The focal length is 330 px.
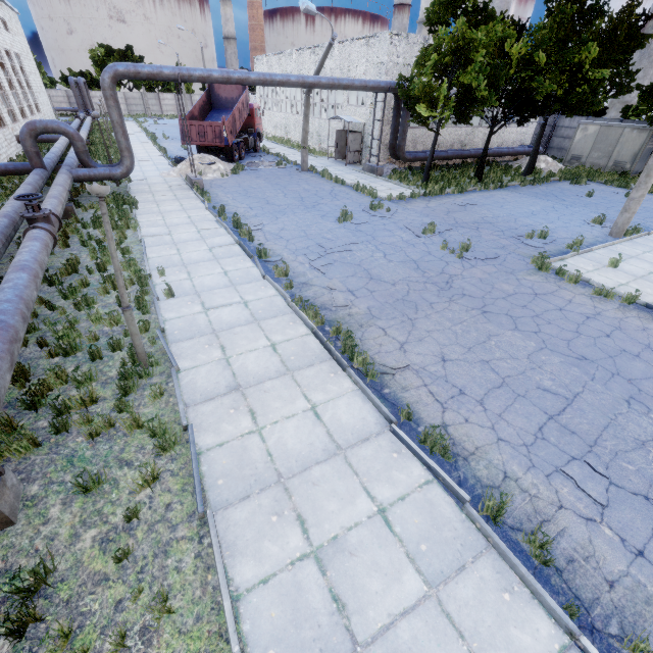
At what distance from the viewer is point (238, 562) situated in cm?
386

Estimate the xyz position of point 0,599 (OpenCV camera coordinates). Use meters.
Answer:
(-3.51, 2.94, 3.51)

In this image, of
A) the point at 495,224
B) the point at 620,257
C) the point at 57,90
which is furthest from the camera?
the point at 57,90

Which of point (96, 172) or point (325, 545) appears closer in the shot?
point (325, 545)

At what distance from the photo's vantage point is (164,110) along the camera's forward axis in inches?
2484

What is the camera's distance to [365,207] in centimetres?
1612

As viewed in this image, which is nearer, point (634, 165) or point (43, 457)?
point (43, 457)

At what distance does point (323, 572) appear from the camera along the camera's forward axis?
3.81m

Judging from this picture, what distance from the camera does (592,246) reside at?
12992mm

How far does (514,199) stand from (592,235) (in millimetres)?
5855

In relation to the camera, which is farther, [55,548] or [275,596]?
[55,548]

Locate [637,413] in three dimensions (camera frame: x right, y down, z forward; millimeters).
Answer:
(5672, 1593, 5961)

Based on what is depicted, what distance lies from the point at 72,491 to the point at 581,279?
1357cm

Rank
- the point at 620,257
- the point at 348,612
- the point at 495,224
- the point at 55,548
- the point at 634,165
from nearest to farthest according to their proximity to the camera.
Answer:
the point at 348,612 → the point at 55,548 → the point at 620,257 → the point at 495,224 → the point at 634,165

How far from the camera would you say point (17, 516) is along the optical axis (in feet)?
13.7

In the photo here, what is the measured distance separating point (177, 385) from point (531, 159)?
28874 millimetres

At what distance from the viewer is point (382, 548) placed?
4027 mm

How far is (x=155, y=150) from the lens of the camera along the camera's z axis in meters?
28.9

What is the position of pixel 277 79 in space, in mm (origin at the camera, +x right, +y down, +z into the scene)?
(-2596, -12978, 17125)

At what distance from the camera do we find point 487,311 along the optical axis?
8.67m

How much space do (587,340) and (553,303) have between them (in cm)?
169

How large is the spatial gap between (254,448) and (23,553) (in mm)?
2860

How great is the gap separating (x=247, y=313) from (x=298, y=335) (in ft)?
5.17
